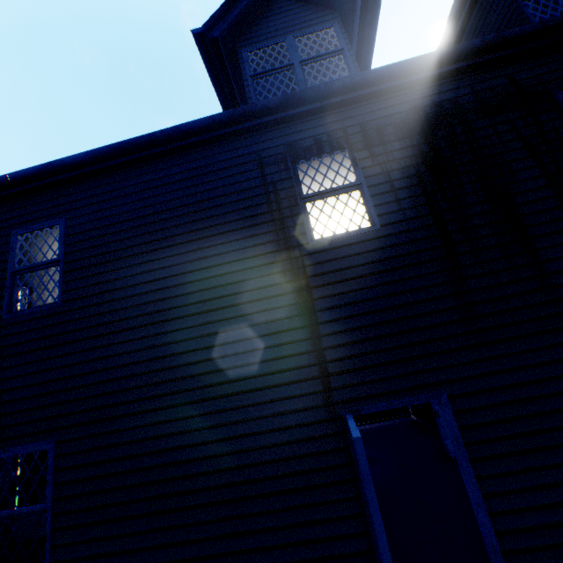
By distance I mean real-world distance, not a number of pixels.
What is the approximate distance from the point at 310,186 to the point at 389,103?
2.33 meters

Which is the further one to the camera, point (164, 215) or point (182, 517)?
point (164, 215)

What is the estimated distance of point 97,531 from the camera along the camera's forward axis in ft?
11.4

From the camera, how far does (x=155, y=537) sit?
3.36 metres

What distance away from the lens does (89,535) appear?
3.46m

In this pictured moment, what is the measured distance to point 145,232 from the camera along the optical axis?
4574 mm

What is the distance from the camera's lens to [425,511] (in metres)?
5.07

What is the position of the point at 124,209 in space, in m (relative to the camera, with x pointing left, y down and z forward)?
(2.66, -1.21, 4.77)

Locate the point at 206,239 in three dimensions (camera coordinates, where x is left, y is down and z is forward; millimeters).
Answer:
(1169, -649, 4375)

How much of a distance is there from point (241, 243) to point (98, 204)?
2748mm

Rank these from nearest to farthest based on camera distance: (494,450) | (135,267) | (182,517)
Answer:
1. (494,450)
2. (182,517)
3. (135,267)

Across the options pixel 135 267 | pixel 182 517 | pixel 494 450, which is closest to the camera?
pixel 494 450

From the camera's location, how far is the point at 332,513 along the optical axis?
317cm

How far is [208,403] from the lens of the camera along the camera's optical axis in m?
3.69

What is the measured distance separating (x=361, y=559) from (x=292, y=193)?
4620 mm

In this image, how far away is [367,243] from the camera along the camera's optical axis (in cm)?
398

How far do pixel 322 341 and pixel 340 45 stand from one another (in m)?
5.57

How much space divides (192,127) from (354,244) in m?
3.17

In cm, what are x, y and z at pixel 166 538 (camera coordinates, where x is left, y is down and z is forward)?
(136, 305, 333)

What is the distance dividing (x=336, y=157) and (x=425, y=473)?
738cm

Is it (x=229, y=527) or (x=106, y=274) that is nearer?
(x=229, y=527)

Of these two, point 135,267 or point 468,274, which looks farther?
point 135,267

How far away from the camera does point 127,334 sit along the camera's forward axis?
4.12m
